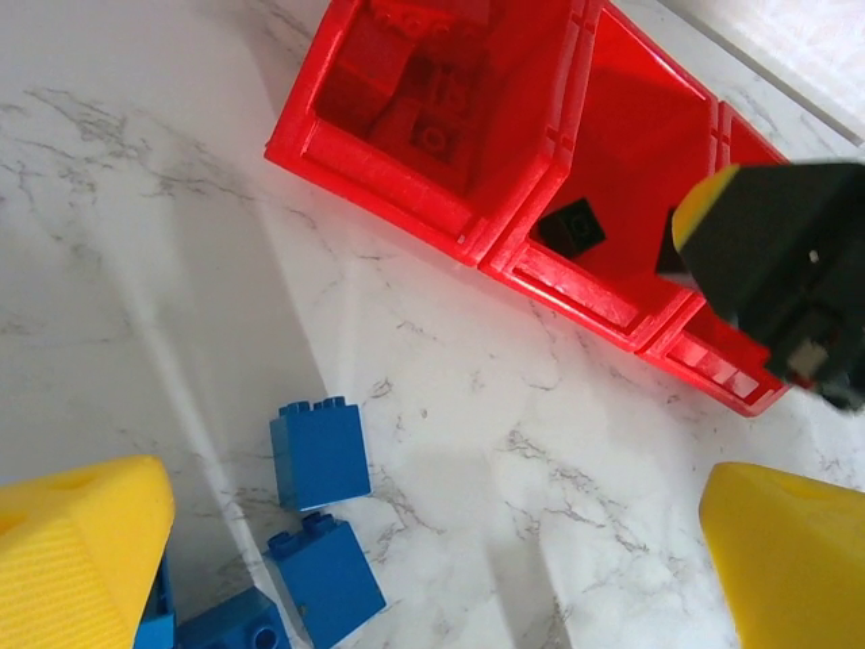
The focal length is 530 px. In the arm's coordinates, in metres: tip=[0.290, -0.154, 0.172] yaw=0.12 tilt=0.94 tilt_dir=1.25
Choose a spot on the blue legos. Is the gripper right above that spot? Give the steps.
Blue legos: at (320, 453)
Spot straight below the gripper: (247, 484)
Error right in the picture ≈ 0.021 m
Error up in the picture ≈ 0.013 m
Picture right, in the arm's axes = (cos(yaw), sin(yaw)) = (cos(0.12), sin(0.12)) = (0.993, 0.120)
Picture up, in the arm's axes = (-sin(yaw), cos(yaw)) = (-0.120, 0.993)
Move = error right × picture right + error up × picture up = 0.021 × (0.993, 0.120) + 0.013 × (-0.120, 0.993) = (0.019, 0.015) m
New position = tip + move = (0.290, -0.154) + (0.019, 0.015) = (0.309, -0.139) m
Length of the move = √(0.019² + 0.015²) = 0.024 m
Lined up (within 0.02 m)? 0.024 ≥ 0.02, so no
